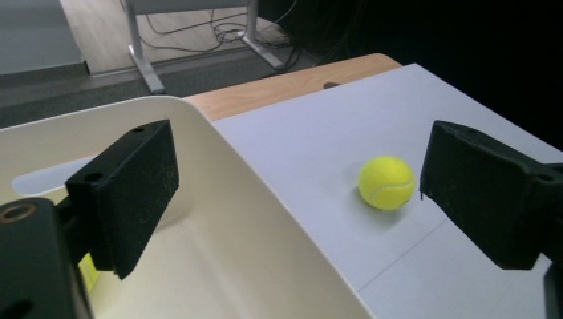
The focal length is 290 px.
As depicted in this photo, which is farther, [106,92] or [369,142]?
[106,92]

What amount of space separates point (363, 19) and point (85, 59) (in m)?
1.614

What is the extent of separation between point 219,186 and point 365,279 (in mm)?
185

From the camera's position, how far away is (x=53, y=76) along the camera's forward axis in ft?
4.903

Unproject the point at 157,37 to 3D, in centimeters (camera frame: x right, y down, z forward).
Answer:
(-86.8, -85.2, 200.5)

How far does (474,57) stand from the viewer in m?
1.162

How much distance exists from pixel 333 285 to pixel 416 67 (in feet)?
2.267

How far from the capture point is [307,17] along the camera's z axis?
190.6cm

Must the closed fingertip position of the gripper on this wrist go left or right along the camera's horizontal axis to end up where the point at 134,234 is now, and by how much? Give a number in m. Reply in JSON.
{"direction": "left", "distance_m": 0.042}

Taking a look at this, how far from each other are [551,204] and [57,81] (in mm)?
1938

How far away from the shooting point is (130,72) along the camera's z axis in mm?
1662

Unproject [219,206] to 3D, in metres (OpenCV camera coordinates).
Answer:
(-0.054, 0.041, 0.254)

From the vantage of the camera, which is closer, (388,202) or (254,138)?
(388,202)

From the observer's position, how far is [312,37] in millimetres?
1951

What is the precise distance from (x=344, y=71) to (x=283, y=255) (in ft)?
1.851

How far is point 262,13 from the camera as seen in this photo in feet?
7.064

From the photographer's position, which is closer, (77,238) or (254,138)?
(77,238)

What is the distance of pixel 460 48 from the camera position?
120.8cm

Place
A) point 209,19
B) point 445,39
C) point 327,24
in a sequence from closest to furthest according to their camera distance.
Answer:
point 445,39
point 327,24
point 209,19

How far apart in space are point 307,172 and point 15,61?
175.7 centimetres

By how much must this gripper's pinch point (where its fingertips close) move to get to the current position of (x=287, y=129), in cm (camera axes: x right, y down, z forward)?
(0.5, -4.2, 34.4)

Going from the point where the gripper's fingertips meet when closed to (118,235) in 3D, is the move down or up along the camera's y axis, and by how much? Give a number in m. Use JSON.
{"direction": "down", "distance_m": 0.023}

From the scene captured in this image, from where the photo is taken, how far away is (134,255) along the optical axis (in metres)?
0.073

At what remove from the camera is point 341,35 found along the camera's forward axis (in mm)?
1779

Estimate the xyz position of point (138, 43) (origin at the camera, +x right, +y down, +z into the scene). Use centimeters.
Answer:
(-81.7, -66.7, 164.0)

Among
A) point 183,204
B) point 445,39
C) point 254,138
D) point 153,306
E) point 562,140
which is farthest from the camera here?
point 445,39

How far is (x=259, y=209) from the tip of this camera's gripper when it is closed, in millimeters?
98
